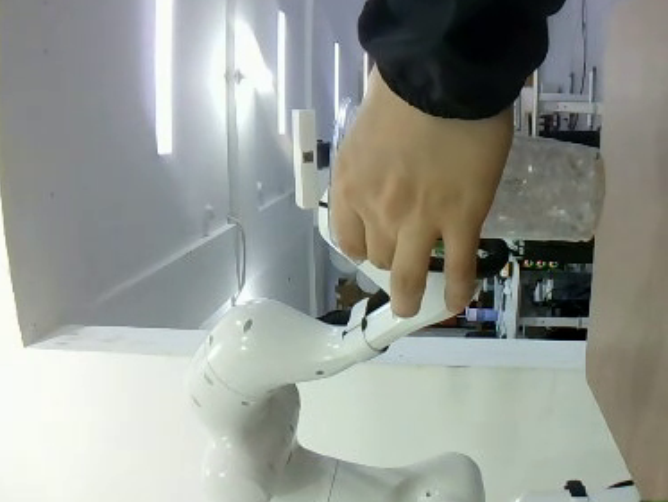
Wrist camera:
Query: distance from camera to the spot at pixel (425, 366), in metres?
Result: 1.911
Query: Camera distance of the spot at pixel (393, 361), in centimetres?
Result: 192.6
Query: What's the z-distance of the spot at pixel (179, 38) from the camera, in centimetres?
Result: 338.5
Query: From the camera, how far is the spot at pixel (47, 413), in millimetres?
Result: 2038
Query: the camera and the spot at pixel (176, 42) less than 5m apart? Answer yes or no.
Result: yes
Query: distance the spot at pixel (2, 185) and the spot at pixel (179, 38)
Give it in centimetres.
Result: 172.5
